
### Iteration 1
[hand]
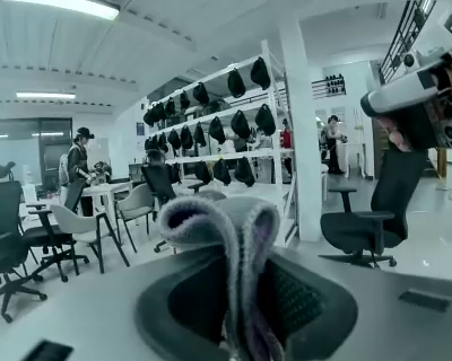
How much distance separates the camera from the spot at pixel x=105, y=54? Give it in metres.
2.09 metres
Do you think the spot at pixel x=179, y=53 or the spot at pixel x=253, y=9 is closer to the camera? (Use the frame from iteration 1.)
the spot at pixel x=253, y=9

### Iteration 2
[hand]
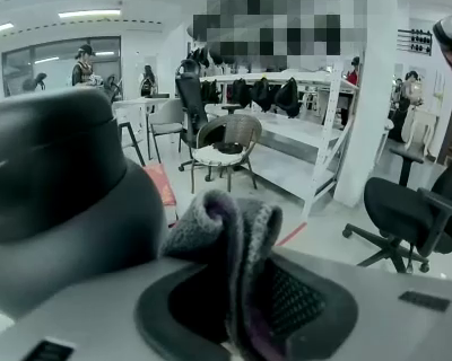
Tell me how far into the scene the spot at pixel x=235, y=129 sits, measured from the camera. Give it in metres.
1.40 metres
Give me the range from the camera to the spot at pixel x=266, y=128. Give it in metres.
1.33 metres
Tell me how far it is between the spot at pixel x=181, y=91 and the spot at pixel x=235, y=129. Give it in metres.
0.74 metres
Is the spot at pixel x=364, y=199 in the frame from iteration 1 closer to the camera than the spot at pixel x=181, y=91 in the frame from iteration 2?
nope

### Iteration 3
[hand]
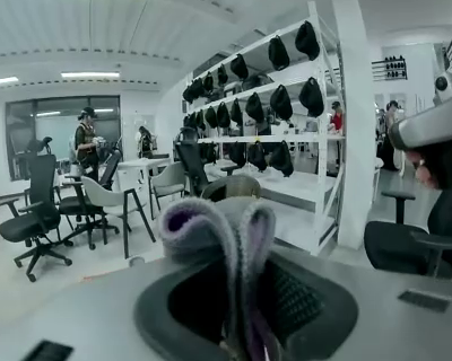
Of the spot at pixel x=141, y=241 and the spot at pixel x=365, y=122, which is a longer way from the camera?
the spot at pixel x=141, y=241
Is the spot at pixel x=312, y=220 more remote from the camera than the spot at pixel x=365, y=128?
yep
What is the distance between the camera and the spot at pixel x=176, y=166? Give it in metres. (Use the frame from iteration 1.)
2.11 metres
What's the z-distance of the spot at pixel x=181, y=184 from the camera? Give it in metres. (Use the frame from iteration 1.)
2.11 metres
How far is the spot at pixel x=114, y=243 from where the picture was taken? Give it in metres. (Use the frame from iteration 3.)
1.67 metres
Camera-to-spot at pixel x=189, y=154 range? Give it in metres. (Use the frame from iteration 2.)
2.40 metres
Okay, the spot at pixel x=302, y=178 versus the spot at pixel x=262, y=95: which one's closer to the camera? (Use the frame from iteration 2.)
the spot at pixel x=262, y=95
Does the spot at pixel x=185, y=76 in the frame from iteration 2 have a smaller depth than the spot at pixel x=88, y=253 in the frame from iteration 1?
yep
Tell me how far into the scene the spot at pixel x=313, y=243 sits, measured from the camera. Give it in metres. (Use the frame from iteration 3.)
1.20 metres
